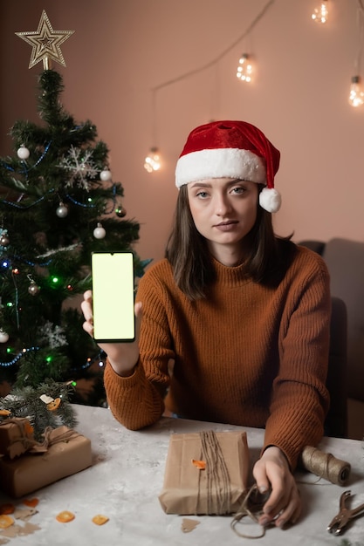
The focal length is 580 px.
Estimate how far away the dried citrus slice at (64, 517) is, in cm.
86.8
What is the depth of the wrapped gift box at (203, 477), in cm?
90.6
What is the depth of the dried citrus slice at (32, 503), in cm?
90.8
